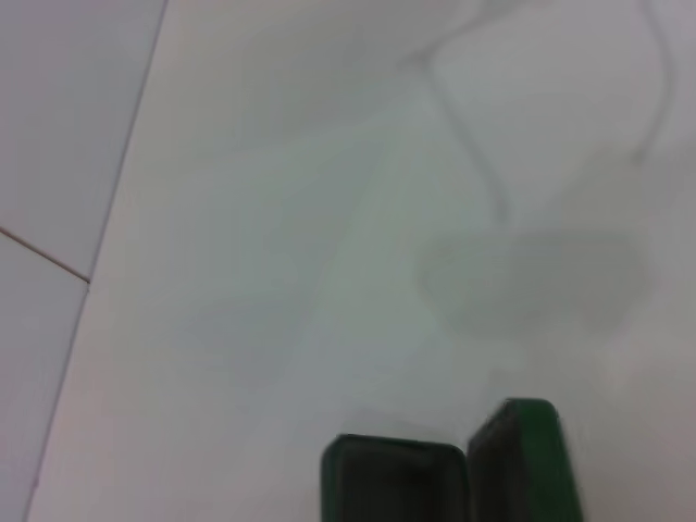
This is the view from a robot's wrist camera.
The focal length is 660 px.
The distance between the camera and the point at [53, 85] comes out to 18 inches.
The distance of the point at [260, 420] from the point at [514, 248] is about 6 inches.
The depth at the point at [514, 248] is 13 inches.
